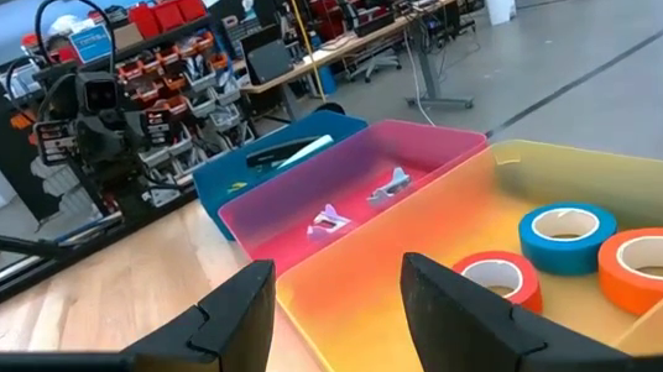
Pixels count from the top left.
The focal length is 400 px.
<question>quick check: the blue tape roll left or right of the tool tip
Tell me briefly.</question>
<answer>That's right.</answer>
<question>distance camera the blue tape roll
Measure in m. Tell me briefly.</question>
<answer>I'd estimate 0.303 m.</answer>
